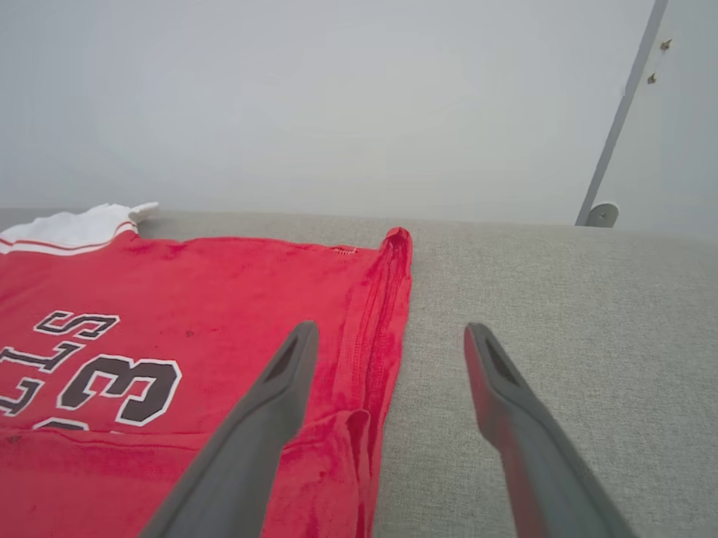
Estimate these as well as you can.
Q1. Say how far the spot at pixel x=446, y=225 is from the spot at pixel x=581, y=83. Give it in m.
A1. 0.236 m

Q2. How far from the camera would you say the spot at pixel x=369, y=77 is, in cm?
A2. 43.6 cm

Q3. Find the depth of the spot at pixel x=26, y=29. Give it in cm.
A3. 46.6 cm

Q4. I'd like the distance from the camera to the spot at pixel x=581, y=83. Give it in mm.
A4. 398 mm

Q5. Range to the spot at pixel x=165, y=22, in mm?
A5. 434 mm

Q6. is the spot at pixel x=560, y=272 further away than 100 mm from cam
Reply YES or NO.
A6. YES

